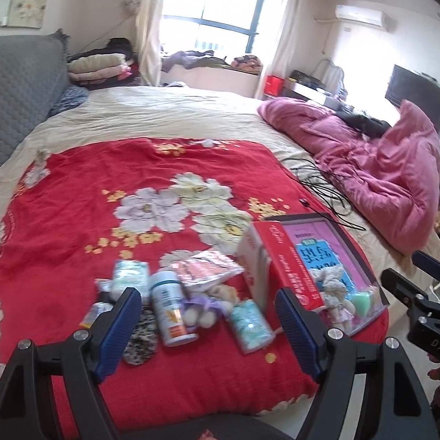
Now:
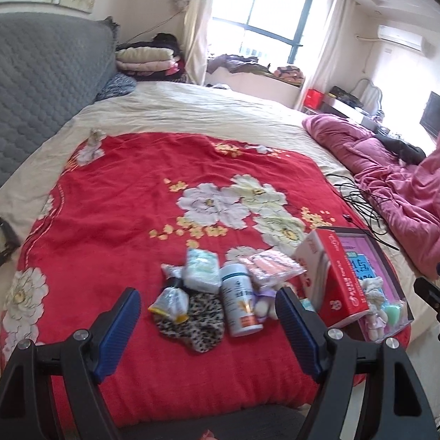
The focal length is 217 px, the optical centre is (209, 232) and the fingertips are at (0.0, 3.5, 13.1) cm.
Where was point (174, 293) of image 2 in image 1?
[102, 307]
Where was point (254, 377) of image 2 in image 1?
[196, 387]
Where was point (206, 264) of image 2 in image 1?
[132, 275]
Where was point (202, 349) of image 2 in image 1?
[137, 361]
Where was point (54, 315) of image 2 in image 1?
[9, 338]
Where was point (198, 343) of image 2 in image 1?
[132, 356]
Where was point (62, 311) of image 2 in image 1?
[15, 333]
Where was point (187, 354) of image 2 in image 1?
[123, 367]
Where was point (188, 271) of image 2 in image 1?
[113, 285]
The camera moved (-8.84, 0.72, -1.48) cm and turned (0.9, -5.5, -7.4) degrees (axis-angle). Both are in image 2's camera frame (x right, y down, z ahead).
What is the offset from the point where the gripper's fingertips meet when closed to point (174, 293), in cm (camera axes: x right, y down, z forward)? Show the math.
In image 1: (102, 307)
Lens distortion: too large to triangulate
Depth ≈ 29.1 cm
Right of the camera ≈ -4.9 cm
Down from the camera ≈ 8.5 cm
Offset = (right, down, depth) - fingertips = (-4.9, 8.5, 29.1) - (0.0, 3.5, 13.1) = (-4.9, 5.0, 16.0) cm
Would closing now pinch that exact spot? no
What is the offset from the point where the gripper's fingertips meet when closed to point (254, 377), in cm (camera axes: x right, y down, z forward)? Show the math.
In image 1: (196, 387)
Lens distortion: too large to triangulate
Depth ≈ 25.9 cm
Right of the camera ≈ 6.5 cm
Down from the camera ≈ 20.9 cm
Offset = (right, down, depth) - fingertips = (6.5, 20.9, 25.9) - (0.0, 3.5, 13.1) = (6.5, 17.4, 12.8) cm
Would closing now pinch that exact spot? no
